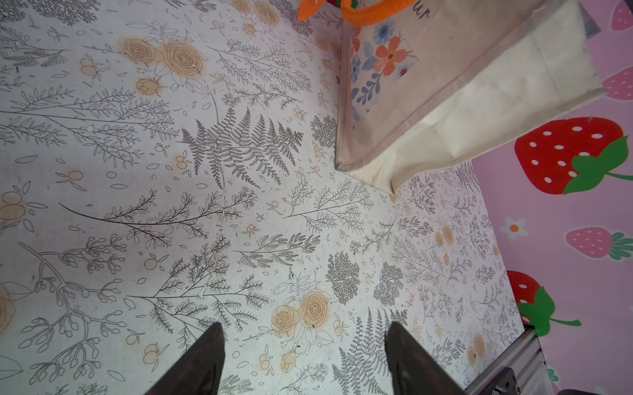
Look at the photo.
Give the straight-line distance between the cream canvas bag at (411, 102) and the tool tip. Measure in millimeters. 253
